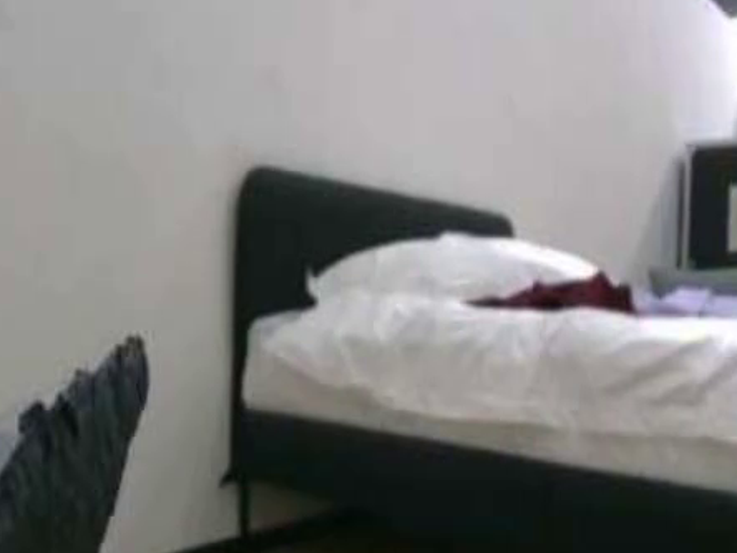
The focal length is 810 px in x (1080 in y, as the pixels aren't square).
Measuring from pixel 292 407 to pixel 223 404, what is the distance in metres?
0.263

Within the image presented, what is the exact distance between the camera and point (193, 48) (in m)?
2.261

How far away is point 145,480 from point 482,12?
2009mm

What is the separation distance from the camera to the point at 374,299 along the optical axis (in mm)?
2155

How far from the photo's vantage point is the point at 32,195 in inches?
75.64

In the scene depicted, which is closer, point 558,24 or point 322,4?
point 322,4

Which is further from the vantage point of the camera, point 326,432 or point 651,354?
point 326,432

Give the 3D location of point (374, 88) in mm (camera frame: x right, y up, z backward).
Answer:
(25, 479, -2837)

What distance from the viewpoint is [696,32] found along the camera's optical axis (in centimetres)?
532.5

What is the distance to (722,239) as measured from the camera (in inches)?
195.03

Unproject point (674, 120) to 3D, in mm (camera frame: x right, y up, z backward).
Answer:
(1944, 739, -5096)

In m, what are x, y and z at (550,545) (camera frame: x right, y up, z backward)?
(0.394, -0.436, -1.701)

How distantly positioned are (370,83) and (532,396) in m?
1.348

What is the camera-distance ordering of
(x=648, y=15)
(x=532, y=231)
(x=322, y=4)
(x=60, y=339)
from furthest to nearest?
(x=648, y=15) → (x=532, y=231) → (x=322, y=4) → (x=60, y=339)

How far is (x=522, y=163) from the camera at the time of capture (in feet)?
11.897

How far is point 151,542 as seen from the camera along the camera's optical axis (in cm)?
216.8

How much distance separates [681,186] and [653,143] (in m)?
0.506

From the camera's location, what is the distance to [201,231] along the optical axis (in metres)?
2.288

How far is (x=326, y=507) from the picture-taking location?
2.639 m

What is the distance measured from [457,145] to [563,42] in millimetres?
1007

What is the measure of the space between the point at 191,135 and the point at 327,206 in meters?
0.491

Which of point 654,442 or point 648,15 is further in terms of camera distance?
point 648,15

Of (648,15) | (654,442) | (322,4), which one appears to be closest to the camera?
(654,442)
